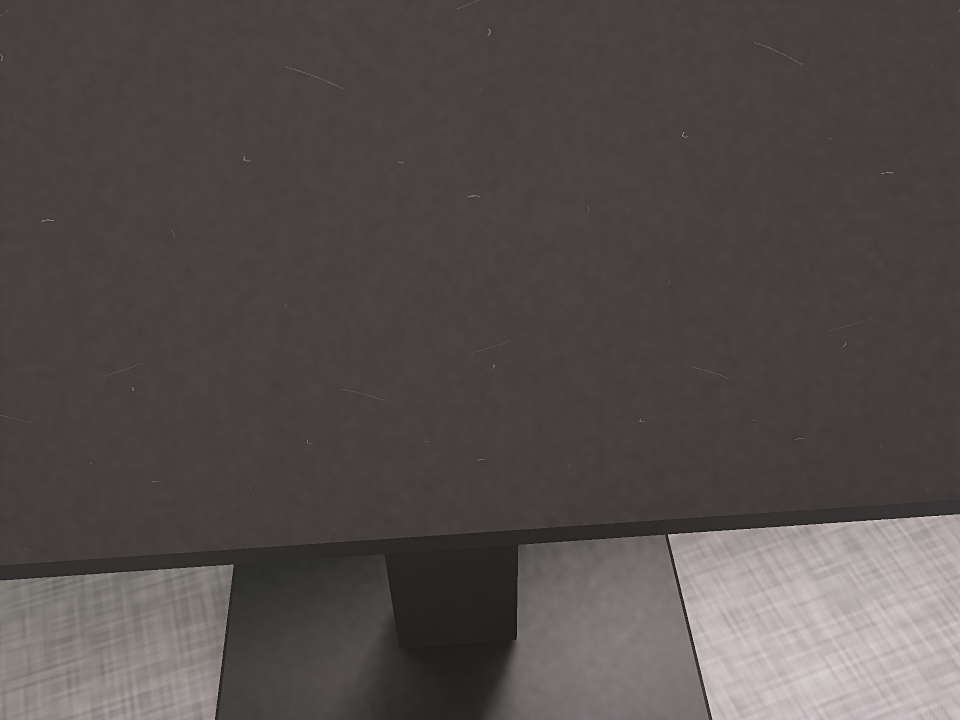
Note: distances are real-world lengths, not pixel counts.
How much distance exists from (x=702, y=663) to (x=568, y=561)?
0.259ft

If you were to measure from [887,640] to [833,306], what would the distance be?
237 millimetres

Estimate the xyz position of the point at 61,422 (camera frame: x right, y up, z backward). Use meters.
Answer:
(-0.136, -0.020, -0.322)

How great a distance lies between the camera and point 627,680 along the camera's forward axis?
449 millimetres

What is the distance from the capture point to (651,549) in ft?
1.632

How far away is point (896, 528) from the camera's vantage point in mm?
515

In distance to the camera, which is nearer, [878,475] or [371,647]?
[878,475]

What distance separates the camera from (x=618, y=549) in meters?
0.498

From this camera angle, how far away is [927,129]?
264 mm

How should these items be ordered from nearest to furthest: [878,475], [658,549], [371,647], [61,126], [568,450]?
[61,126], [568,450], [878,475], [371,647], [658,549]

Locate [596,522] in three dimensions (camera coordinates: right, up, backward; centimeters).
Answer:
(4.5, -6.3, -38.3)

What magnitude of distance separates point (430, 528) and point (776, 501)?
0.133m

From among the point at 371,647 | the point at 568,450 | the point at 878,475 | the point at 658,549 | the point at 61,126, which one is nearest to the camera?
the point at 61,126

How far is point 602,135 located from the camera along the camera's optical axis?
258mm

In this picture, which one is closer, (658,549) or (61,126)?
(61,126)

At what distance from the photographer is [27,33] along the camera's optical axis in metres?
0.228

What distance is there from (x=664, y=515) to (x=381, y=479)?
0.365 feet

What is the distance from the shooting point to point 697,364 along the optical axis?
32.3cm

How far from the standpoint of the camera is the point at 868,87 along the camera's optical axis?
0.253m

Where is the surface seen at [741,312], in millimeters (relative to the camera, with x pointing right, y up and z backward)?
(81, 15, -307)

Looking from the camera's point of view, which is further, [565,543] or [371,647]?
[565,543]

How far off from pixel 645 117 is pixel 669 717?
288 millimetres

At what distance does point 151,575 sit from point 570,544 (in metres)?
0.213
